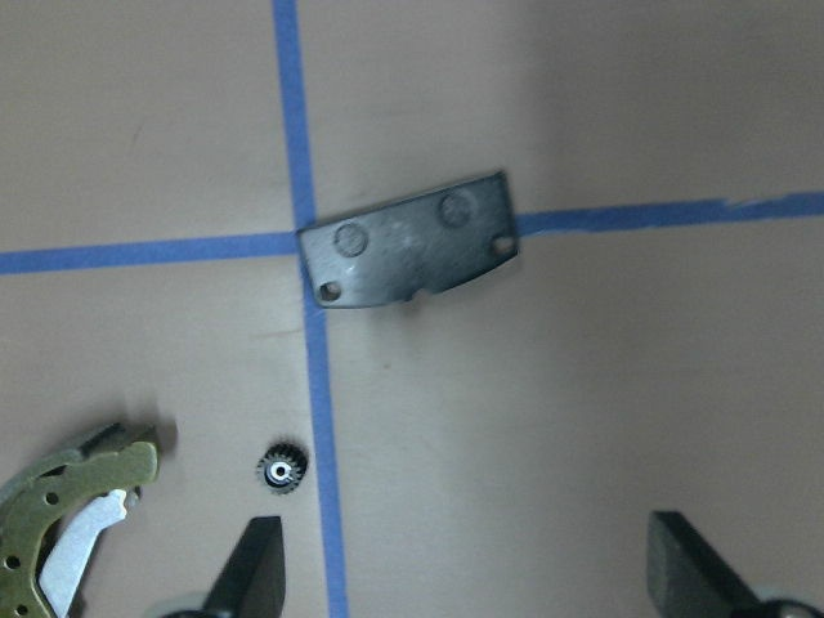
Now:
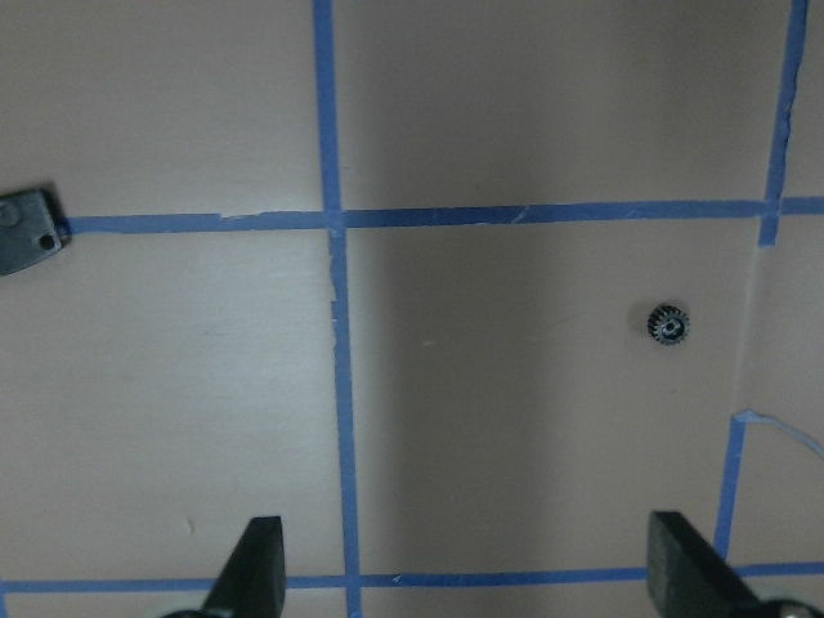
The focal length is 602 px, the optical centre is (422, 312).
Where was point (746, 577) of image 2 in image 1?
out of view
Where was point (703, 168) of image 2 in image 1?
out of view
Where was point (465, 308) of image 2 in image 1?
out of view
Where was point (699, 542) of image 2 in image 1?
on the gripper
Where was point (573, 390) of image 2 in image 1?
out of view
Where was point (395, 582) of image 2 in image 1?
out of view
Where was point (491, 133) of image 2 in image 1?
out of view
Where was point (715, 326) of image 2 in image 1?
out of view
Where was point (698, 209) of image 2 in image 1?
out of view
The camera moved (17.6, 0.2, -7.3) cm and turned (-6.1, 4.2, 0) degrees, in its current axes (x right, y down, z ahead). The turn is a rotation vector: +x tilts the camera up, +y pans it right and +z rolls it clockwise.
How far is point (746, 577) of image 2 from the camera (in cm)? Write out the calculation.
Match in image 1: out of view, so can't triangulate
Depth by eye ~ 45.0 cm
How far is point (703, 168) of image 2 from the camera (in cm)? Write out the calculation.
Match in image 1: out of view, so can't triangulate
Depth by eye ~ 34.4 cm
